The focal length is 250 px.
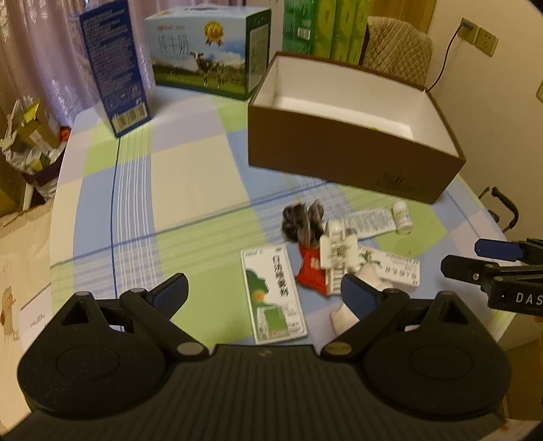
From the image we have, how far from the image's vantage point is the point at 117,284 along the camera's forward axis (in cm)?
28.8

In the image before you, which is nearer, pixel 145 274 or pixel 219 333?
pixel 219 333

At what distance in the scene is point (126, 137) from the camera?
447mm

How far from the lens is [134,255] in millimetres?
314

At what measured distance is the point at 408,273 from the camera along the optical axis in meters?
0.283

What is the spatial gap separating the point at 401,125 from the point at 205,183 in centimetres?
46.5

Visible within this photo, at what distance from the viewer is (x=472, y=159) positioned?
2.408 feet

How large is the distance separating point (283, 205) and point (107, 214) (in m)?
0.278

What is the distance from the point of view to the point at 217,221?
35.1 centimetres

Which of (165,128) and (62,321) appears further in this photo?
(165,128)

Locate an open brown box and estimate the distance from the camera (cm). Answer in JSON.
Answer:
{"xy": [339, 159], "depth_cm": 35.7}

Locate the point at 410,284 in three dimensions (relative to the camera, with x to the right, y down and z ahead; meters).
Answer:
(0.185, 0.087, 0.275)

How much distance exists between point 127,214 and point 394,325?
37.7 centimetres

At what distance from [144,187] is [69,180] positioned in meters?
0.180

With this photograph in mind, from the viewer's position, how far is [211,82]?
507mm

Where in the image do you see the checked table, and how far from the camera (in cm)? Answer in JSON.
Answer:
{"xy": [190, 176], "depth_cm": 39.4}

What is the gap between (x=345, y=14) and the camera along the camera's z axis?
0.437 metres

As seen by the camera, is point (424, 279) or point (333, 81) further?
point (333, 81)

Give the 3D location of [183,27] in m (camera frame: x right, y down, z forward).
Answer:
(-0.172, -0.397, 0.406)
